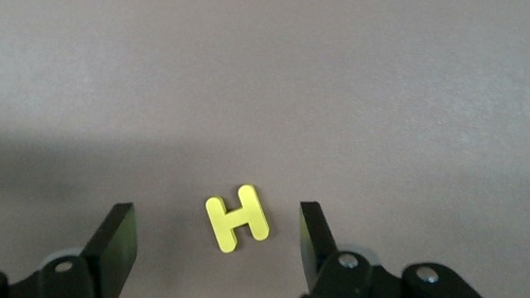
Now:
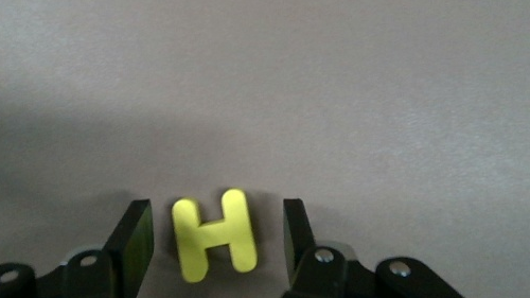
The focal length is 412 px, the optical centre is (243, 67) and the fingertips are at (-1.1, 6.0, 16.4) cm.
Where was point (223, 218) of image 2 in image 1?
[241, 206]
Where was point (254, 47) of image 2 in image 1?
[243, 80]
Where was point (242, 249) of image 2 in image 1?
[257, 225]
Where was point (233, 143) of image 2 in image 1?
[238, 152]
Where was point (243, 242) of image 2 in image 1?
[257, 220]
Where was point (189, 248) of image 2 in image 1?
[221, 230]
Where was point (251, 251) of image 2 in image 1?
[264, 226]
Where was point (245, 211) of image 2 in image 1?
[256, 199]
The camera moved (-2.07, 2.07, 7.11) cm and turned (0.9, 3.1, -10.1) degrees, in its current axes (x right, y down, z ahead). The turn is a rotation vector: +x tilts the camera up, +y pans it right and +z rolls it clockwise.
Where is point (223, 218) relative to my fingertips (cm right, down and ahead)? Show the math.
Same point in image 1: (241, 206)
Lens distortion: small
With the camera's turn undone = (241, 206) rotated by (-0.9, -3.1, 10.1) degrees = (194, 209)
Parallax in x = 194 - 223 = -29 px
Pixels from centre = 194 - 243 = -49 px
Depth = (focal length * move right - pixels from centre * move ahead) / parallax = (412 * (-2.07) - (-49) * 7.11) / (-29) = (-852.84 - (-348.39)) / (-29) = -504.45 / (-29) = 17.4 cm
Right of the camera = (x - centre x) * depth / focal length = (223 - 243) * 17.4 / 412 = -0.8 cm
Down from the camera = (y - centre y) * depth / focal length = (218 - 67) * 17.4 / 412 = 6.4 cm
Offset = (right, down, depth) - fingertips = (-0.8, 6.4, 17.4) - (-1.1, 6.0, 16.4) = (0.3, 0.4, 1.0) cm
Between the fingers? maybe
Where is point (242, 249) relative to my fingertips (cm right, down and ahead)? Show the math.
Same point in image 1: (257, 225)
Lens distortion: small
With the camera's turn undone = (257, 225) rotated by (-0.9, -3.1, 10.1) degrees = (206, 231)
Parallax in x = 206 - 242 = -36 px
Pixels from centre = 206 - 243 = -37 px
Depth = (focal length * move right - pixels from centre * move ahead) / parallax = (412 * (-2.07) - (-37) * 7.11) / (-36) = (-852.84 - (-263.07)) / (-36) = -589.77 / (-36) = 16.4 cm
Right of the camera = (x - centre x) * depth / focal length = (242 - 243) * 16.4 / 412 = 0.0 cm
Down from the camera = (y - centre y) * depth / focal length = (249 - 67) * 16.4 / 412 = 7.2 cm
Offset = (right, down, depth) - fingertips = (0.0, 7.2, 16.4) - (-1.1, 6.0, 16.4) = (1.1, 1.2, 0.0) cm
Between the fingers? maybe
